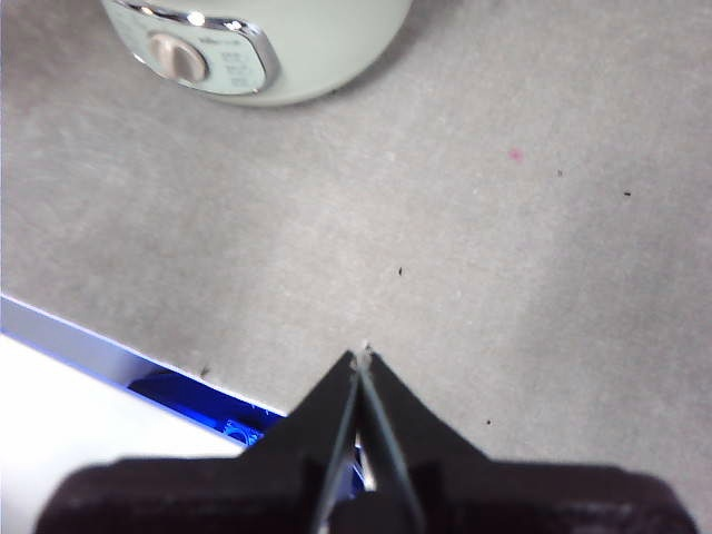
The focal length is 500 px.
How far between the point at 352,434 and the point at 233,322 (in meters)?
0.29

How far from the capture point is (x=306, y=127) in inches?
16.36

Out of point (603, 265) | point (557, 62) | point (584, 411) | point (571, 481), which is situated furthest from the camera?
point (557, 62)

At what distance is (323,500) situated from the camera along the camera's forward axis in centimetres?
7.5

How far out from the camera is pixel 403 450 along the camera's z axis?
81 millimetres

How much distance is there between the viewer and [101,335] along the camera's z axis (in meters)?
0.38

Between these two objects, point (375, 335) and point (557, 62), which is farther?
point (557, 62)

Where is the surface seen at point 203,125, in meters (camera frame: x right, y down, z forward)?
(-0.135, -0.117, 0.419)

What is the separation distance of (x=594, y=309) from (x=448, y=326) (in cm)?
10.7

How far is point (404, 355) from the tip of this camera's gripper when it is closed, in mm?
249

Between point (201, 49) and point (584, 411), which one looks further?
point (584, 411)

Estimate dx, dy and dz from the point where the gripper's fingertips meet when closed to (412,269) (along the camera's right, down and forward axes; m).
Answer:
(0.035, -0.026, 0.260)

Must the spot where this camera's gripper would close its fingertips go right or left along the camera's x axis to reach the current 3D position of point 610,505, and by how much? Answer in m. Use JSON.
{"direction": "right", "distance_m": 0.025}

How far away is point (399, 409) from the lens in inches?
3.78

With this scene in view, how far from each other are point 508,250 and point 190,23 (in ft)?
0.88

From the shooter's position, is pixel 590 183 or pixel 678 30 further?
pixel 678 30

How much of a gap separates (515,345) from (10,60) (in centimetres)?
49.0

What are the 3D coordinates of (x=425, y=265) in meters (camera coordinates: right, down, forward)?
(0.047, 0.000, 0.384)

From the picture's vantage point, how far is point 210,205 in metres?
0.40

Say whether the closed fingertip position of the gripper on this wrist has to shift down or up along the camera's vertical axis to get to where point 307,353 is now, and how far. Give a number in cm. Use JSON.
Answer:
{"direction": "down", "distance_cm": 3.6}

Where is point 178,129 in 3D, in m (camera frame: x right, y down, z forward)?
(-0.155, -0.113, 0.419)

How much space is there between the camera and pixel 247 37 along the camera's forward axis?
31.3cm

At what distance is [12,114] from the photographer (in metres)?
0.43

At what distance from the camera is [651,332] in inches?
14.33

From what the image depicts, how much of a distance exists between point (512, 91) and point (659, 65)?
0.405 feet

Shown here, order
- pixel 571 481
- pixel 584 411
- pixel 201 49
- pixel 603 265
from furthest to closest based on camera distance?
pixel 603 265 > pixel 584 411 > pixel 201 49 > pixel 571 481

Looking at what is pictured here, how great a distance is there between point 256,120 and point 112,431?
0.889 ft
